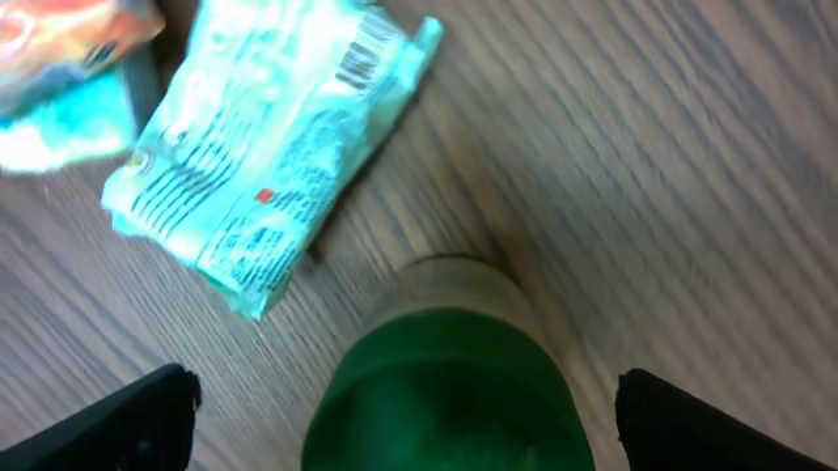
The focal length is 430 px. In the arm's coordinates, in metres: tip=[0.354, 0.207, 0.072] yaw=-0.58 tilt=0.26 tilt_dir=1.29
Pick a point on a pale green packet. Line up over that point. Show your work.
Pale green packet: at (295, 83)
Going straight down, the gripper lands at: (414, 389)
Gap right in the image ≈ -0.046 m
Gap up in the image ≈ 0.075 m
Image right, in the arm's axes = (cos(yaw), sin(yaw)) = (cos(-0.58), sin(-0.58)) = (0.836, -0.548)
Image up, in the arm's axes = (-sin(yaw), cos(yaw)) = (0.548, 0.836)
Move = gap right × image right + gap up × image up = -0.046 × (0.836, -0.548) + 0.075 × (0.548, 0.836) = (0.003, 0.088) m
Target = tip + move = (0.354, 0.207) + (0.003, 0.088) = (0.357, 0.295) m
Length of the move = √(0.003² + 0.088²) = 0.088 m
Already lined up (within 0.02 m)? 0.088 ≥ 0.02, so no
